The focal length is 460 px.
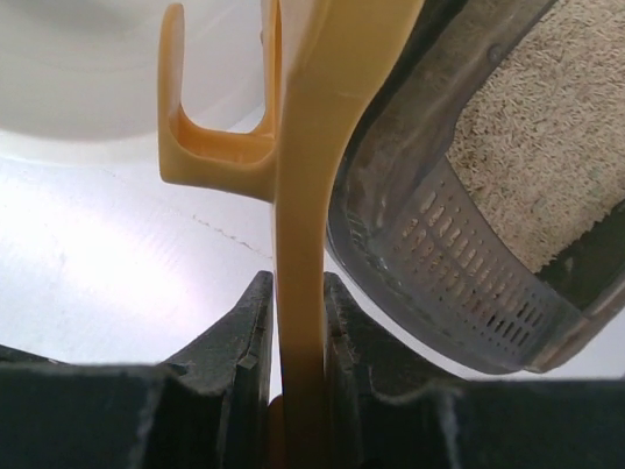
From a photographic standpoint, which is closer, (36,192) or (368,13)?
(368,13)

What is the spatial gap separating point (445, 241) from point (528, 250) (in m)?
0.143

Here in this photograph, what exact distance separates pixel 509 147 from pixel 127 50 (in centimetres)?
22.8

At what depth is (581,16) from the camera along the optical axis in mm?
283

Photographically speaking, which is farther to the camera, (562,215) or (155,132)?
(562,215)

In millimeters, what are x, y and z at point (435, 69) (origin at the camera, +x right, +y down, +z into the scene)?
(52, -70, 191)

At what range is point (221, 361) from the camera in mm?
81

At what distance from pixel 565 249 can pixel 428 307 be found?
0.580 ft

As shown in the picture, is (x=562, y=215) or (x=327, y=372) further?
(x=562, y=215)

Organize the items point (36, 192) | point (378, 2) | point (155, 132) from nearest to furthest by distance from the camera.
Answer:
1. point (378, 2)
2. point (155, 132)
3. point (36, 192)

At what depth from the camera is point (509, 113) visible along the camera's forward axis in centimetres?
28.4

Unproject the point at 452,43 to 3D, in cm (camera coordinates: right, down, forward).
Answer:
(5.9, -8.0, 19.1)

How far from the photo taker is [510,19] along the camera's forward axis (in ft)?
0.604

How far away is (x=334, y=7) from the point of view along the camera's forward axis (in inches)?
2.45

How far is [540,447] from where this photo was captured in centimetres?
3.2

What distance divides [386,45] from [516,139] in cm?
25.8

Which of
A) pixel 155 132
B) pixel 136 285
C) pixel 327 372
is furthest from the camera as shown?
pixel 136 285

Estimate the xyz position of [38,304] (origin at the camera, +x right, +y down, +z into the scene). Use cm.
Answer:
(-14.5, 3.7, 23.7)

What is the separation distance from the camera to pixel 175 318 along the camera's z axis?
0.274m

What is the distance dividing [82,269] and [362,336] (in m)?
0.196

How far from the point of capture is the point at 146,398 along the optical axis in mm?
32

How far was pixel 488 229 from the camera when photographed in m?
0.254

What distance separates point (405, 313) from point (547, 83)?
174mm
